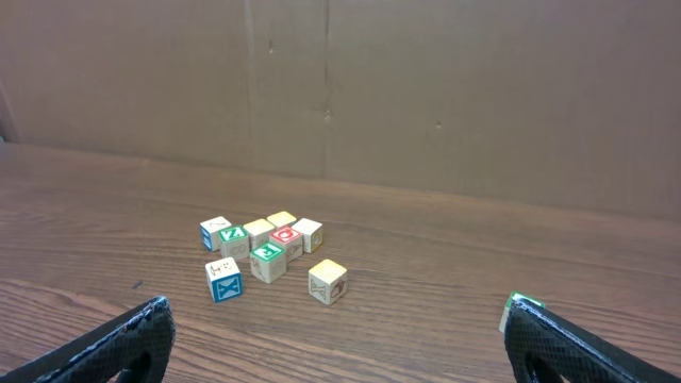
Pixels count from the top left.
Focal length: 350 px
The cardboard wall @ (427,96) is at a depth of 552 mm.
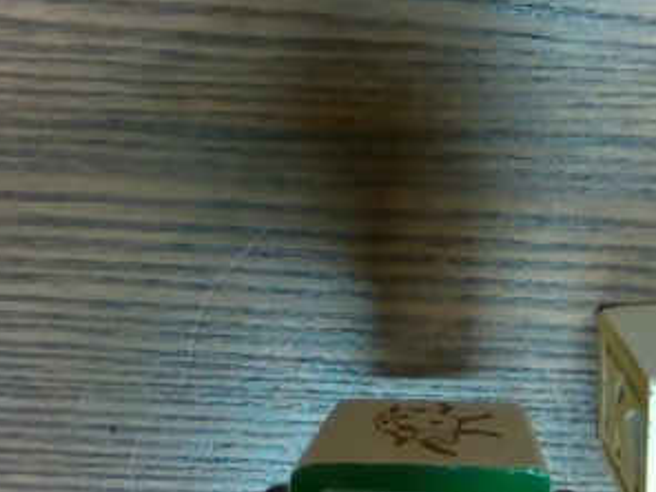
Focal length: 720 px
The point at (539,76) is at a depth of 116 mm.
